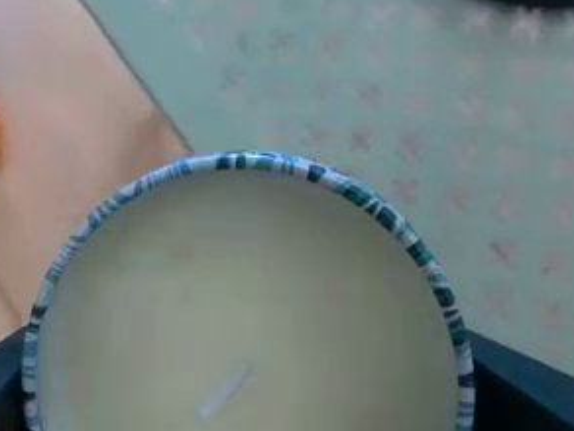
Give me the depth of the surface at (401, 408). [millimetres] 86 millimetres
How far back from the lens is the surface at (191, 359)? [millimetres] 87 millimetres
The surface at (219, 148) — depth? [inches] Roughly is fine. 6 inches
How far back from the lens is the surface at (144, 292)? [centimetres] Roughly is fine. 9 centimetres
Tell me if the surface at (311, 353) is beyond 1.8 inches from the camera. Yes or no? Yes
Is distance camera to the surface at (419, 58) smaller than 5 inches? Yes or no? No
